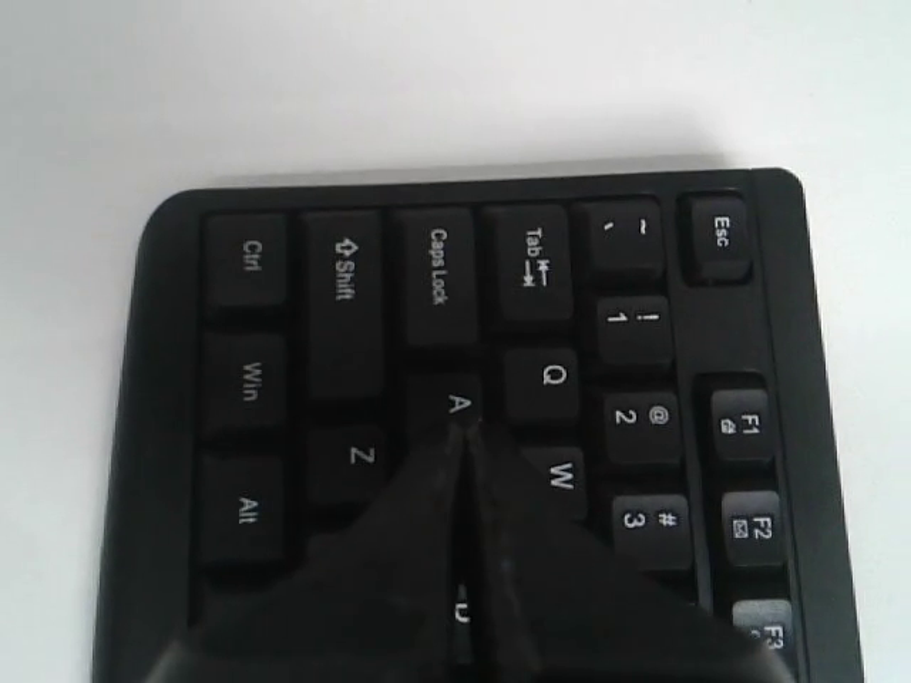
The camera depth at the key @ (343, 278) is 13.7 cm.
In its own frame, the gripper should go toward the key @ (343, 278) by 2.3 cm to the left and 3.2 cm up.
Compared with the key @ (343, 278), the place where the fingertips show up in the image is lower.
